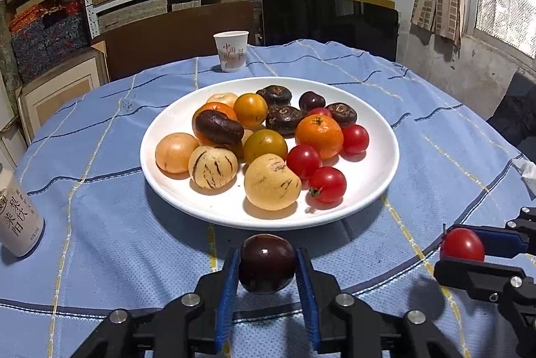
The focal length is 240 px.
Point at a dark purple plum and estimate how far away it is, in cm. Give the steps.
Location: (267, 268)
Endpoints: (239, 264), (297, 264)
Apparent size = 297 - 239 = 58 px
True size: about 2.7 cm
Distance = focal length * true size / apparent size = 240 * 2.7 / 58 = 11.2 cm
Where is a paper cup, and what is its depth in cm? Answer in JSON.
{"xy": [231, 51], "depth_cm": 41.3}
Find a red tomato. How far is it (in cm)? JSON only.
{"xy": [462, 245], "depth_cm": 9.5}
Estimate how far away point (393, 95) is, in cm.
33.8
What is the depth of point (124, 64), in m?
0.954
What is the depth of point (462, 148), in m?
0.254
